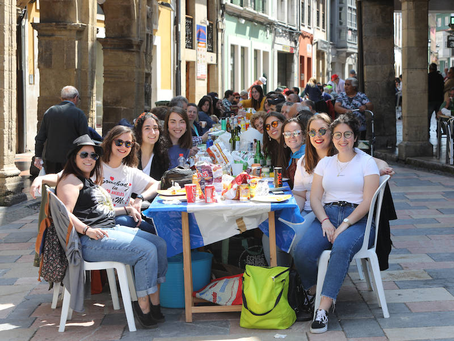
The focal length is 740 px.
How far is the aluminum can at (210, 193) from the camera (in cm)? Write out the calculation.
Opposite edges: (209, 184), (209, 203)
Real size ≈ 12.2 cm
Size in the image = 203 − 184 = 19 px
Depth = focal length × real size / size in the image = 740 × 12.2 / 19 = 475.2 cm
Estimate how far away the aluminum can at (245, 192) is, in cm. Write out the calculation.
Opposite edges: (244, 183), (244, 200)
Real size ≈ 11.7 cm
Size in the image = 200 − 183 = 17 px
Depth = focal length × real size / size in the image = 740 × 11.7 / 17 = 509.3 cm
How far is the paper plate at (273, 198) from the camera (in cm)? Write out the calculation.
Opposite edges: (251, 198), (290, 198)
Real size ≈ 26.2 cm
Size in the image = 290 − 251 = 39 px
Depth = focal length × real size / size in the image = 740 × 26.2 / 39 = 497.1 cm
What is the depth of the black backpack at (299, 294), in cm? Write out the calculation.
Opposite edges: (296, 272), (296, 321)
Real size ≈ 33.2 cm
Size in the image = 321 − 272 = 49 px
Depth = focal length × real size / size in the image = 740 × 33.2 / 49 = 501.4 cm
